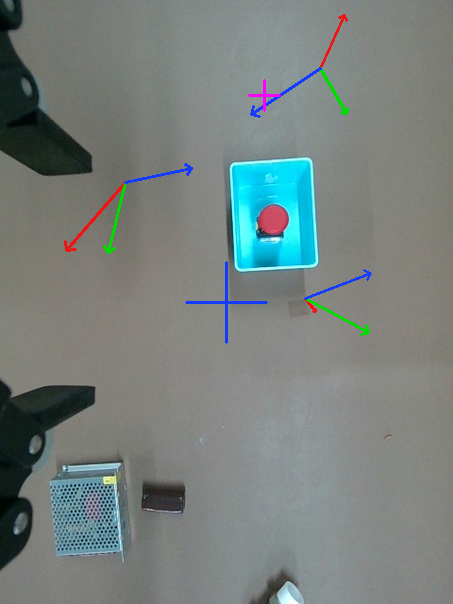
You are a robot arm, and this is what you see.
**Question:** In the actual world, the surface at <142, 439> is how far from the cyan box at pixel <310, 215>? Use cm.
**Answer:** It comes to 40.6 centimetres.

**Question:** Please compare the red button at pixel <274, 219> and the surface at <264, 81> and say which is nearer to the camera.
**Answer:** Looks like the red button at pixel <274, 219>.

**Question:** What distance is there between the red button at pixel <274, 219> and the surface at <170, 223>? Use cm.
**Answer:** Roughly 16.9 centimetres in a straight line.

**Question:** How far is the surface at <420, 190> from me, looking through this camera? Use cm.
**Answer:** Looks like 53.2 centimetres.

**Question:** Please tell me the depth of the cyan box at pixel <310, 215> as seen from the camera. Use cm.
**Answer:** Its depth is about 48.1 centimetres.

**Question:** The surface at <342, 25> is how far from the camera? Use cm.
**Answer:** Approximately 54.0 centimetres.

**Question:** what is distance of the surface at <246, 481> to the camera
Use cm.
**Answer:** Roughly 54.4 centimetres from the viewpoint.

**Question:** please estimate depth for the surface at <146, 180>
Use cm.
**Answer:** It's about 55.5 centimetres away.

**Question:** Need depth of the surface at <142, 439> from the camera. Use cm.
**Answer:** That's 55.3 centimetres.

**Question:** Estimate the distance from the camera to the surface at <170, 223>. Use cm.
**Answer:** It's about 55.2 centimetres away.

